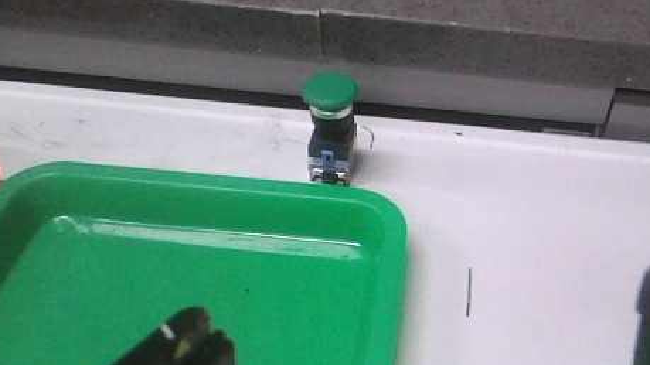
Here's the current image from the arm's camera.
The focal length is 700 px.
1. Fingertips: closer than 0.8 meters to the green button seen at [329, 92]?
yes
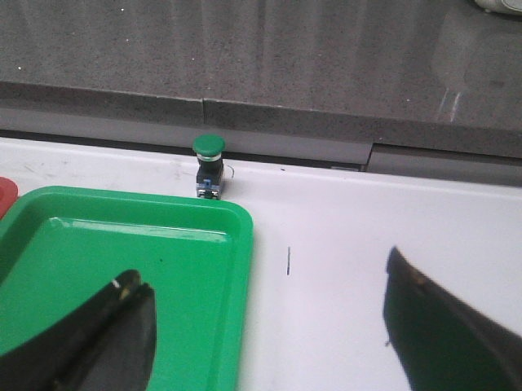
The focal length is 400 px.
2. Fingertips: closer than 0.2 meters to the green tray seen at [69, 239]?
no
